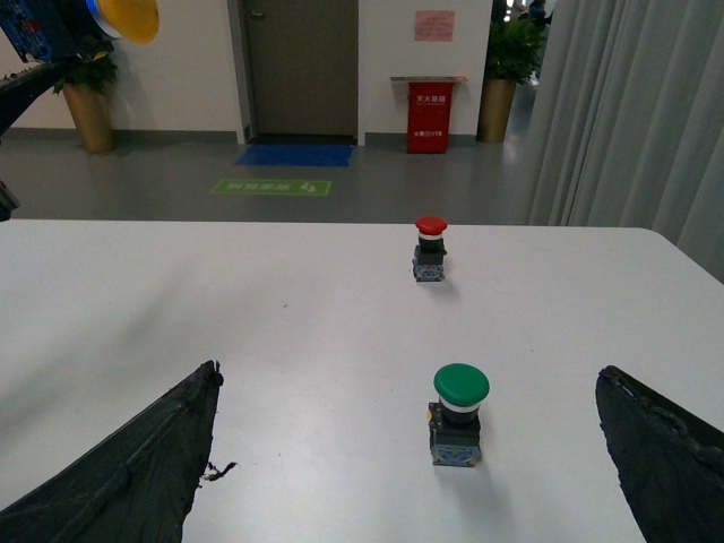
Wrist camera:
Guess how far the white table at pixel <283, 339> is from the lens. [centimeters]
=> 46.6 cm
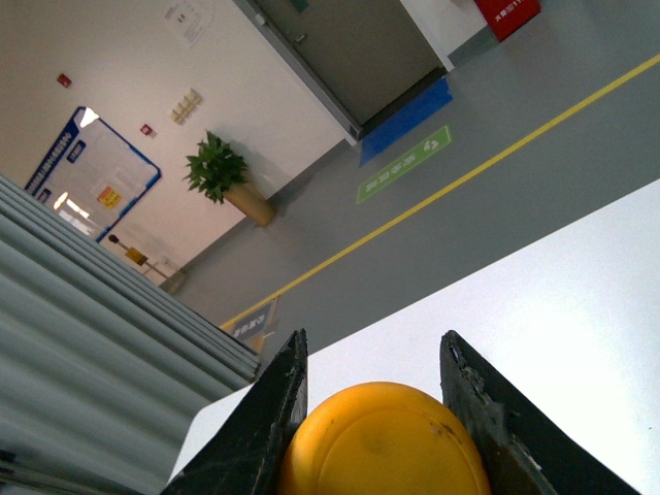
Guess how far the yellow button at pixel <382, 438> is from the lens. [centimeters]
=> 6.6 cm
